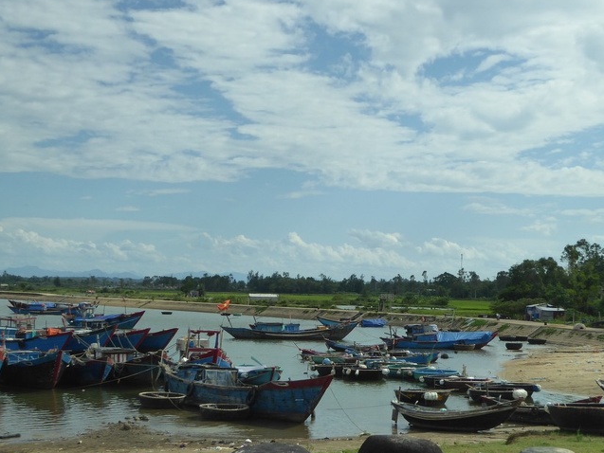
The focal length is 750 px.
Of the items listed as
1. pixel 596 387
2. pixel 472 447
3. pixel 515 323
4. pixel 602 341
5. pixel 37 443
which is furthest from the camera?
pixel 515 323

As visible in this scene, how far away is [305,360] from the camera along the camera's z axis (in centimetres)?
4528

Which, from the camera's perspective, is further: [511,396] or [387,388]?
[387,388]

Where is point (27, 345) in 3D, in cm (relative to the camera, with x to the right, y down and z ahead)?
(-1420, 616, 3912)

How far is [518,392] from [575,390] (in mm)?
11342

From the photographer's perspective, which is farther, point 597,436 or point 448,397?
point 448,397

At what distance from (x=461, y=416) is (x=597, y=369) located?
20.0 meters

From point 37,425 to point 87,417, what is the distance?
210 cm

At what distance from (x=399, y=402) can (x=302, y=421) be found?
315 cm

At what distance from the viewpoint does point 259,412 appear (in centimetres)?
2427

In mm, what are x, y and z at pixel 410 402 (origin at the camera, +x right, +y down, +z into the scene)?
(3704, 6029, 25412)

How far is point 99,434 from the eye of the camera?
70.2 feet

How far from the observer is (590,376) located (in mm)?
34436

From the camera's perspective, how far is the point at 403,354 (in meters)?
46.4

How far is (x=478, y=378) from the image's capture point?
31011mm

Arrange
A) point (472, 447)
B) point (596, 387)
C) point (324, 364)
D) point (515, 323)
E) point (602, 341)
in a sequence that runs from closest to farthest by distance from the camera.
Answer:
point (472, 447) → point (596, 387) → point (324, 364) → point (602, 341) → point (515, 323)

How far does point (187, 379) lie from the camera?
1093 inches

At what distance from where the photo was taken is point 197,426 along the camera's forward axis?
22.9 meters

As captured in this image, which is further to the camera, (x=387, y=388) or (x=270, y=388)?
(x=387, y=388)

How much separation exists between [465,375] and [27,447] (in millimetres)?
18943

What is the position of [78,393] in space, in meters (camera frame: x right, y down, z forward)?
(-9.31, 6.98, 31.39)

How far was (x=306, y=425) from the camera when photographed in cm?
2350

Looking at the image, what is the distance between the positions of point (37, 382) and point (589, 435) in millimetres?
22973
